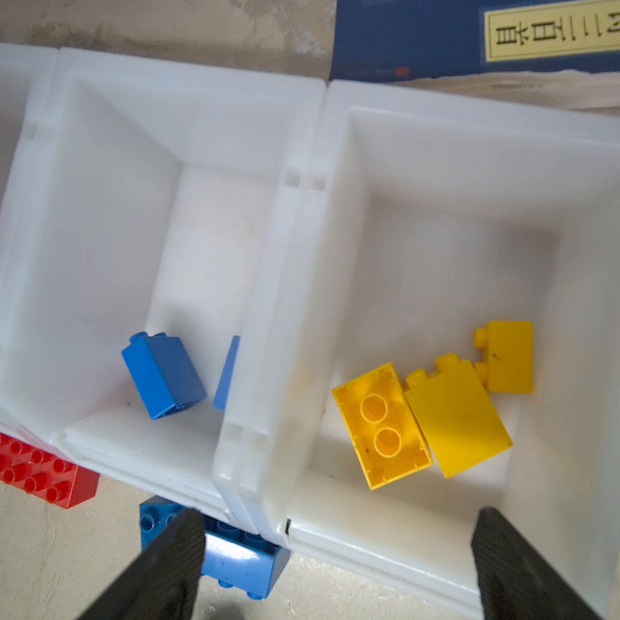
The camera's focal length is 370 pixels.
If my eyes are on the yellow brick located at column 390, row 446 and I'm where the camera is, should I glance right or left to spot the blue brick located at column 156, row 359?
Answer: left
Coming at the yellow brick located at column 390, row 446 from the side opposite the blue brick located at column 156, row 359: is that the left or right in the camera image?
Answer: right
